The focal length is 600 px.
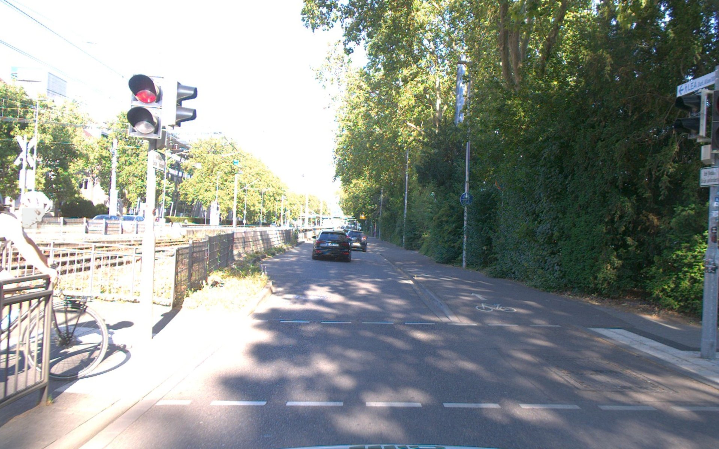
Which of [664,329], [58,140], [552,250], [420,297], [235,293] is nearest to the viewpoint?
[664,329]

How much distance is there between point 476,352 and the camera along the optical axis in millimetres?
7566

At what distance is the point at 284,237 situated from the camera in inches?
1592

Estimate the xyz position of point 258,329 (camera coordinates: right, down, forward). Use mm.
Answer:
(-1607, 1568, 9125)

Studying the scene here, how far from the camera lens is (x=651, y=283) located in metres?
12.1

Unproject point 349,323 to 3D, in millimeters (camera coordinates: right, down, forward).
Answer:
(-253, 1600, 9922)

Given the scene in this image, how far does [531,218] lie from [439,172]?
13.8 metres

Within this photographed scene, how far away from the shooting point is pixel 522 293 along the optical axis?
1449 cm

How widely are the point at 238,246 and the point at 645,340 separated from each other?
1697 cm

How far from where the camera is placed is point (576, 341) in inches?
339

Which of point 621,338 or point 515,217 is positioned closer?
point 621,338

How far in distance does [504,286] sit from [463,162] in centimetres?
1527

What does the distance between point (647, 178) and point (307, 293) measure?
8.32 m

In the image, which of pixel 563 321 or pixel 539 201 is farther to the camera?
pixel 539 201

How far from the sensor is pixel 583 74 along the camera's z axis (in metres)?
11.9

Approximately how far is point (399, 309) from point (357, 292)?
10.2 ft

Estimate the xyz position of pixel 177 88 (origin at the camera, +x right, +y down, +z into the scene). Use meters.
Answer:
(-2.36, -1.59, 7.61)

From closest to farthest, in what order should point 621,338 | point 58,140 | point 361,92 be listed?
1. point 621,338
2. point 361,92
3. point 58,140

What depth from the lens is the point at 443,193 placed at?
3080 centimetres

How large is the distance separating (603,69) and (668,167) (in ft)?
6.88

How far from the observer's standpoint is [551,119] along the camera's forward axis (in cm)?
1571

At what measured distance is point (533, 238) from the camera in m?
16.3

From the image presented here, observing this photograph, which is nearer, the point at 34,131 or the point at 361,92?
the point at 361,92
